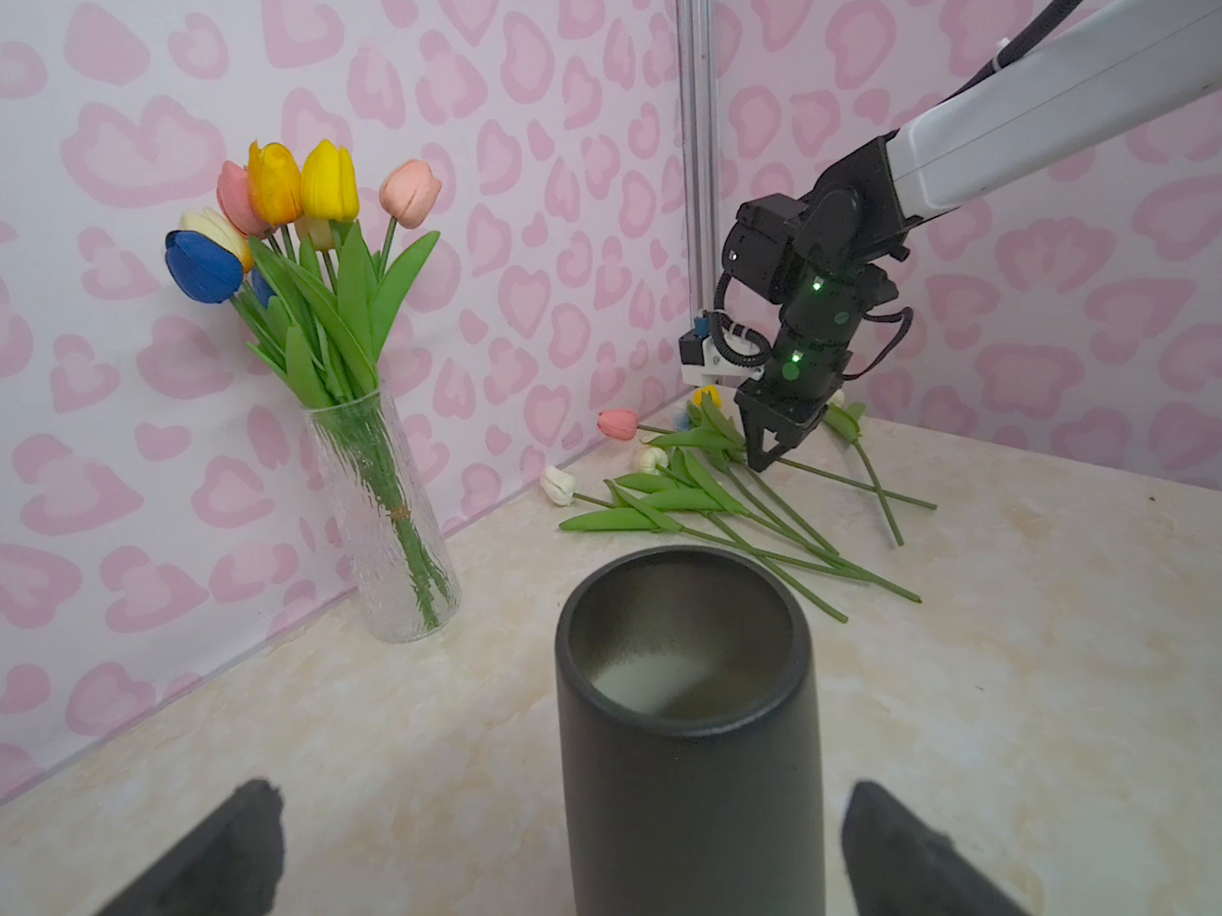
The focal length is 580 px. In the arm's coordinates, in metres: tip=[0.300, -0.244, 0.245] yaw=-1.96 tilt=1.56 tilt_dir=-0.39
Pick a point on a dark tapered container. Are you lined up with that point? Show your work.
Dark tapered container: at (718, 826)
Where the gripper would land if it went straight down: below the image
Offset right in the image: about 0.034 m
Offset up in the image: about 0.029 m
Image right, in the arm's axes = (cos(yaw), sin(yaw)) = (cos(-1.96), sin(-1.96)) = (-0.379, -0.925)
Image up, in the arm's axes = (-sin(yaw), cos(yaw)) = (0.925, -0.379)
Move = offset right * image right + offset up * image up = 0.034 * (-0.379, -0.925) + 0.029 * (0.925, -0.379) = (0.014, -0.042) m
Target = tip + move = (0.300, -0.244) + (0.014, -0.042) = (0.314, -0.286) m
Length of the move = sqrt(0.014^2 + (-0.042)^2) = 0.044 m
Lined up (within 0.02 m)? 0.044 >= 0.02, so no
